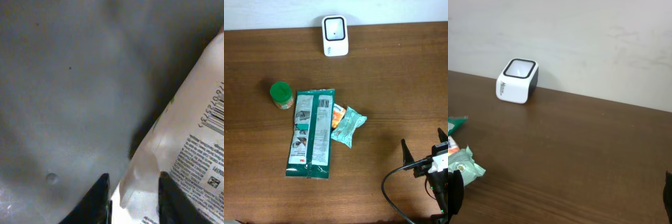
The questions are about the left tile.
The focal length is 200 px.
the surface at <83, 214> camera depth = 6.2 cm
distance from camera to the surface at <177, 187> = 7.7 cm
the surface at <88, 208> z distance from camera = 6.5 cm
viewer distance to the surface at <94, 194> = 7.4 cm
depth reading for the surface at <175, 193> = 7.2 cm
d(the surface at <83, 214>, the surface at <88, 208>) = 0.3 cm
